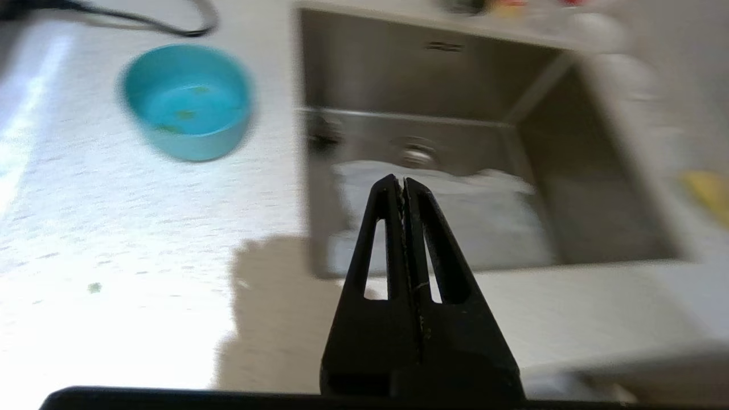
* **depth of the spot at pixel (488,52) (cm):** 62.2
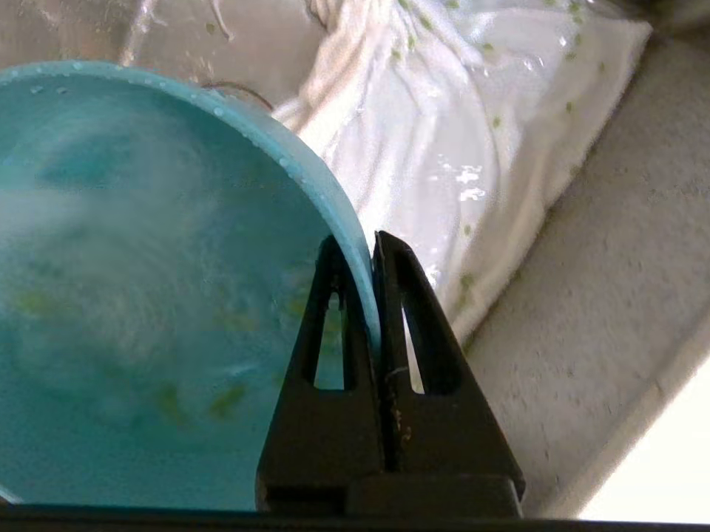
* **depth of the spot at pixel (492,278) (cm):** 43.4
